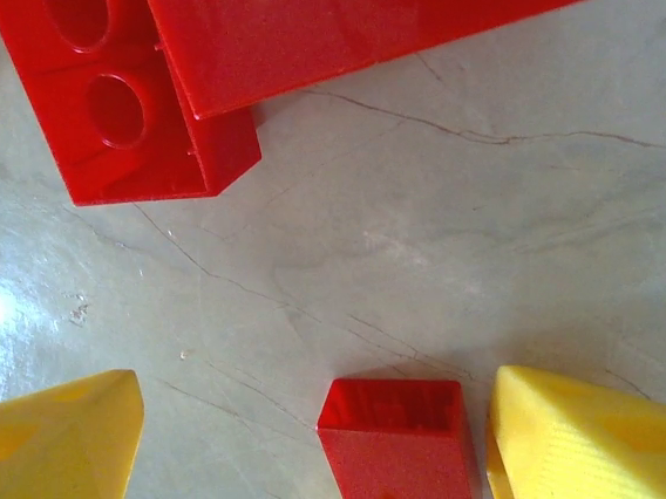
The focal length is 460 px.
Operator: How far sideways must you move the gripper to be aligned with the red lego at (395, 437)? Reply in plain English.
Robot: The side offset from the fingertips to the red lego at (395, 437) works out to 1.8 cm to the right.
